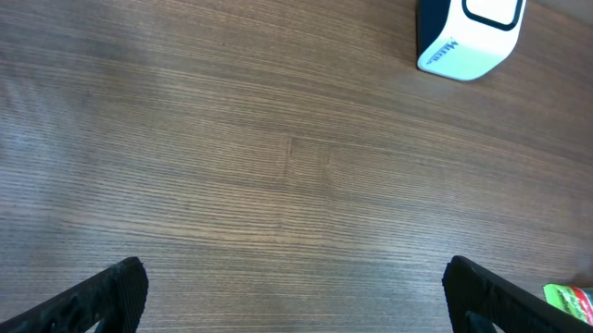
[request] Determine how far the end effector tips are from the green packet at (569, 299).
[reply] 383 millimetres
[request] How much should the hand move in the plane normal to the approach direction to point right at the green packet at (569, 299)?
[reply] right: 291 millimetres, down: 195 millimetres
